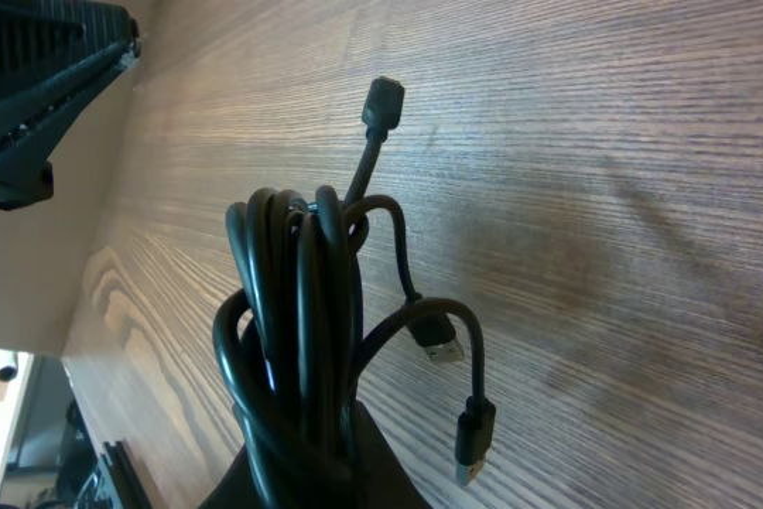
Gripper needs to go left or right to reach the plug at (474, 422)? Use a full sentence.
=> In the photo, the plug at (474, 422) is found to the right of the gripper.
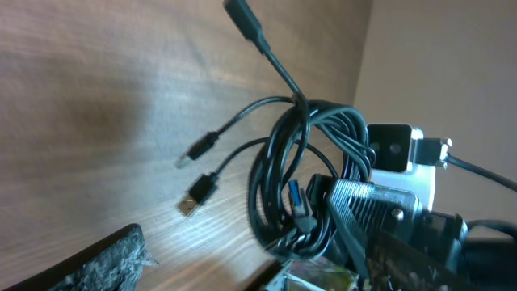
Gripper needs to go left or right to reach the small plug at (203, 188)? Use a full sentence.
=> In the photo, the small plug at (203, 188) is found to the left of the gripper.
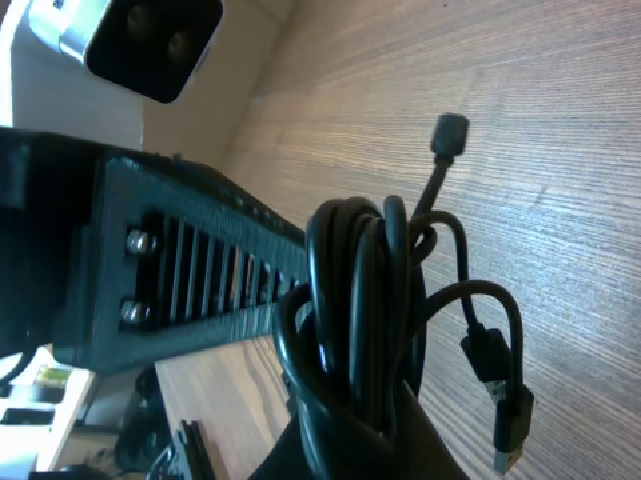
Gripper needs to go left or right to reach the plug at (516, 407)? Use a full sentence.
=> In the photo, the plug at (516, 407) is found to the right of the gripper.
